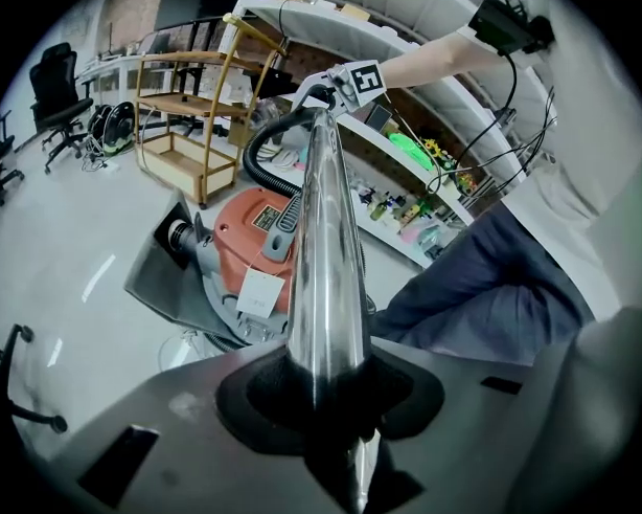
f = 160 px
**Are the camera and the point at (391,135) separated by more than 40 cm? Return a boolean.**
true

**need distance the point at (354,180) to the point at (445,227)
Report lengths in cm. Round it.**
68 cm

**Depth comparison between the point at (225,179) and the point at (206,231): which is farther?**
the point at (225,179)

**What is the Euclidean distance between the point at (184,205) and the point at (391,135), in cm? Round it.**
85 cm

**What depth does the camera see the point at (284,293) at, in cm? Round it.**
22 cm

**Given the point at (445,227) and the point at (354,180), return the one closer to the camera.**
the point at (445,227)

